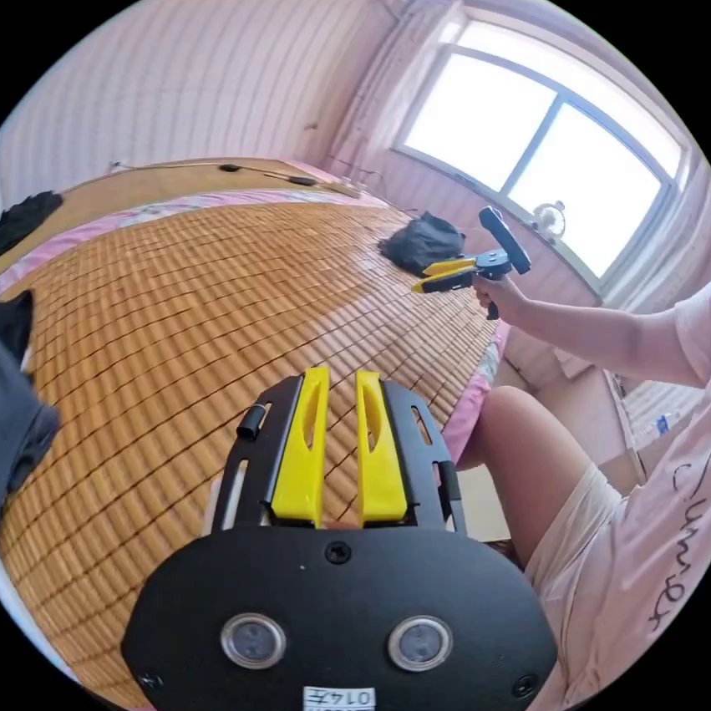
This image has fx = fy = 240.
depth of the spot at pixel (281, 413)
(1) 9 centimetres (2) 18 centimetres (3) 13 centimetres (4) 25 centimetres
1
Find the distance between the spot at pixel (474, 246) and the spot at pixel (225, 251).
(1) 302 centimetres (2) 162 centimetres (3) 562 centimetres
2
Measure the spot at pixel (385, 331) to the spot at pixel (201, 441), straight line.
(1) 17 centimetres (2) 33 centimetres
2
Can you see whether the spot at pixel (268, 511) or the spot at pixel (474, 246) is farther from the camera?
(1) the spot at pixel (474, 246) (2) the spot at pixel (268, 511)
1
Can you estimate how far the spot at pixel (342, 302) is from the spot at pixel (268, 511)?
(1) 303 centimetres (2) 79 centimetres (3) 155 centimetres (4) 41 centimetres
4
